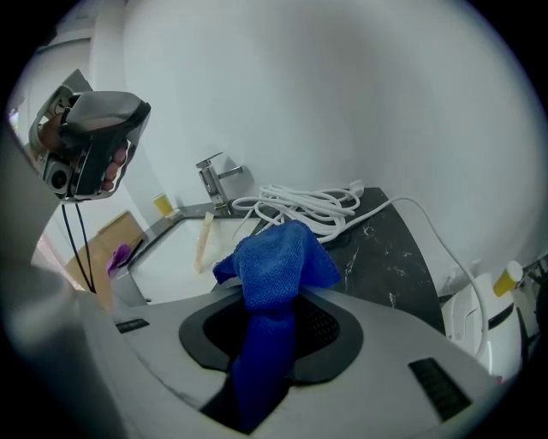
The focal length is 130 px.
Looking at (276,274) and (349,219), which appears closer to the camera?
(276,274)

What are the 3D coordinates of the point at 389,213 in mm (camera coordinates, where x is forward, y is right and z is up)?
(226, 248, 13)

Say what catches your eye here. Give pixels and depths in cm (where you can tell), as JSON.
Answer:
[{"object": "cloth", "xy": [274, 266], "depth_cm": 8.7}, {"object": "cable", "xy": [312, 206]}]

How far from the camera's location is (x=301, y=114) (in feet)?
0.984

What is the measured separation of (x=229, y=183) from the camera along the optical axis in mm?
510

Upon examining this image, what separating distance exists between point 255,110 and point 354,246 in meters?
0.447

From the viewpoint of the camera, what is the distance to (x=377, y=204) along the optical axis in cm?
26.1

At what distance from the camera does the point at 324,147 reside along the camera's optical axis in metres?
0.330

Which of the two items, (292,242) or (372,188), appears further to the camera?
(372,188)

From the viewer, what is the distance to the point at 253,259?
9.4cm

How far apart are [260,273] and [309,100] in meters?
0.417

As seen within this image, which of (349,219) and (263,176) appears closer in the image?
(349,219)

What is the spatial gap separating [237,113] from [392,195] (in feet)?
1.832

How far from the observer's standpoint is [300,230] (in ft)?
0.361

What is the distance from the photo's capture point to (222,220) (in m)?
0.456

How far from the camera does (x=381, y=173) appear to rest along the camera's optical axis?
11.96 inches

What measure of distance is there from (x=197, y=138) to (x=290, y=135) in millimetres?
388

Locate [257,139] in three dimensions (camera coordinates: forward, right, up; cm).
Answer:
(38.0, -5.5, 25.8)
